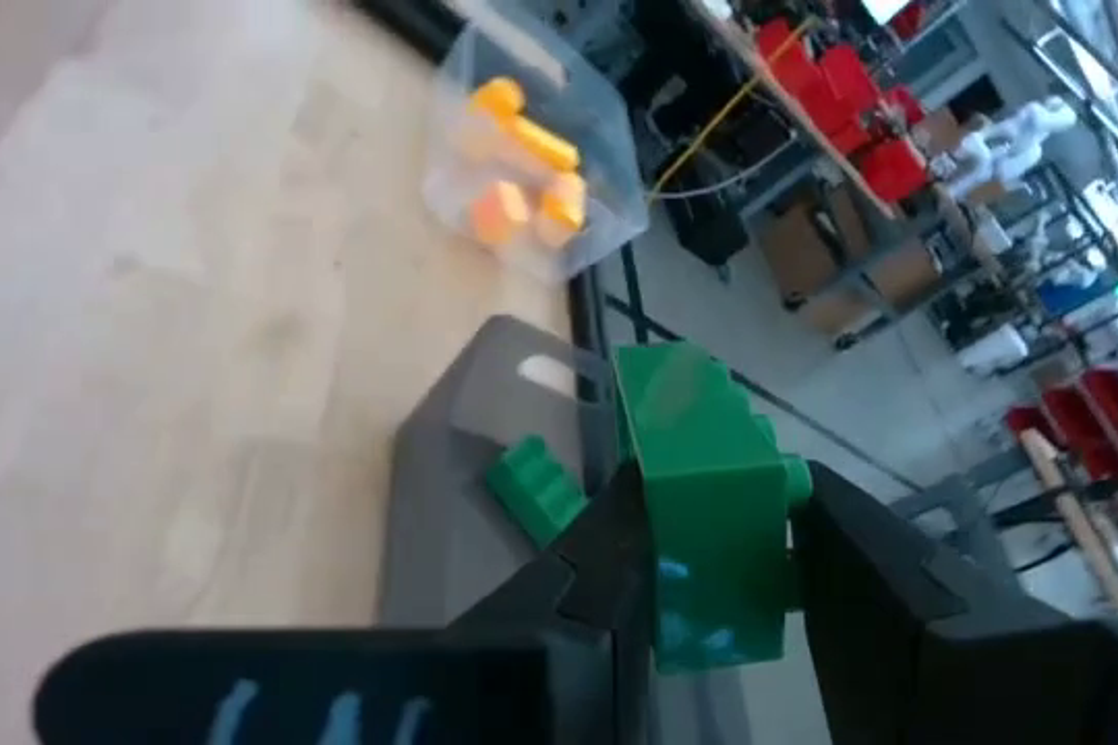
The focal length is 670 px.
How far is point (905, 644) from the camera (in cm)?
6.1
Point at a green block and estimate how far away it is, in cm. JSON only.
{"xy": [541, 495], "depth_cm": 33.5}
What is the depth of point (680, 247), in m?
2.982
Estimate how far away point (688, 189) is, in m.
3.132
